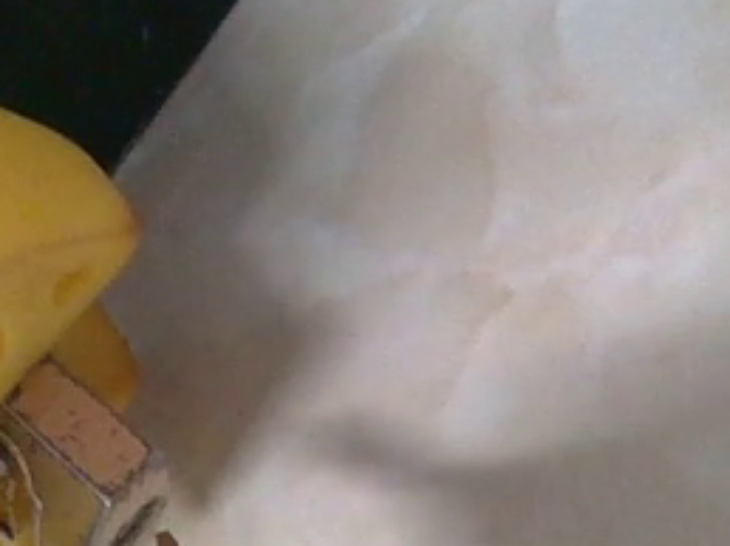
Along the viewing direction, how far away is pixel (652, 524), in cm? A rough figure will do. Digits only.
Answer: 9
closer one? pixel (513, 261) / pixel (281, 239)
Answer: pixel (513, 261)
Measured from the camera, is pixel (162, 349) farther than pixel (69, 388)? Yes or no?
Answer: Yes
